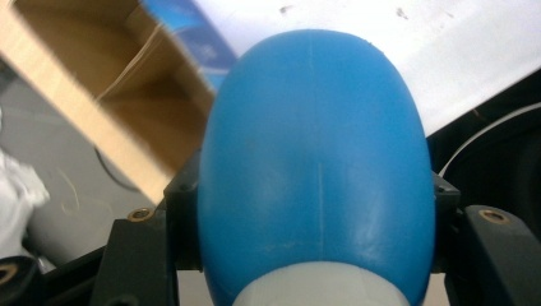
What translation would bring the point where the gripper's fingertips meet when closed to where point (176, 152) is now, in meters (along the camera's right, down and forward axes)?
(-0.114, -0.009, 0.194)

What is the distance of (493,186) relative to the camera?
41.0 centimetres

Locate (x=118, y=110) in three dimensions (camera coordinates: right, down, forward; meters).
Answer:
(-0.148, -0.042, 0.267)

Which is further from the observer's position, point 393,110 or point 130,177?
point 130,177

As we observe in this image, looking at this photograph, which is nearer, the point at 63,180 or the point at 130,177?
the point at 130,177

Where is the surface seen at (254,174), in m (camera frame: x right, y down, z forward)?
(-0.004, 0.005, 0.067)

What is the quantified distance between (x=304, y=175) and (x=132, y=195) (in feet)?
4.781

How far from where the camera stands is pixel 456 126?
1.531 ft

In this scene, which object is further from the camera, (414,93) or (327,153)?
(414,93)

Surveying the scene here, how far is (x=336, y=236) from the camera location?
0.061 meters

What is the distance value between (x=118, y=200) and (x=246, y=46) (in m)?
1.279

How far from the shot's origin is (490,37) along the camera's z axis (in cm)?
33.7

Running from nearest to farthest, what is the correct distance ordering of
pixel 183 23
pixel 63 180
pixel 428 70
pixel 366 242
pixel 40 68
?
pixel 366 242
pixel 183 23
pixel 428 70
pixel 40 68
pixel 63 180

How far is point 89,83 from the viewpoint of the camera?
0.857 ft

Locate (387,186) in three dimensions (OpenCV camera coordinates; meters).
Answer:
(0.027, 0.008, 0.065)

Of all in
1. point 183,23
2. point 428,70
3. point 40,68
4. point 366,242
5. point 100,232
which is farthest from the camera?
point 100,232

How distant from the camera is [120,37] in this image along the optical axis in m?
0.351

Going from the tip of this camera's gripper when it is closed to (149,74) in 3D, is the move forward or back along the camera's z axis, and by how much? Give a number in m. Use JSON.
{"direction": "forward", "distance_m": 0.191}

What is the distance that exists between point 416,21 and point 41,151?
5.261ft

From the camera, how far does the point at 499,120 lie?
0.424m

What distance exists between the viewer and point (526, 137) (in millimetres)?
399

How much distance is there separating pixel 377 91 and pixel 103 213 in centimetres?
162.4

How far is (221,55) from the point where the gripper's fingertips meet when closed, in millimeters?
248

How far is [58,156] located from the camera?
1306mm

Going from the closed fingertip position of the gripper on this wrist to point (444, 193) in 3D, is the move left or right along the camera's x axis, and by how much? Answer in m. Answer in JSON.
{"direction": "right", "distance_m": 0.039}

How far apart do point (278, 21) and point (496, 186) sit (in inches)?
15.56

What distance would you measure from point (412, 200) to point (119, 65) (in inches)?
13.42
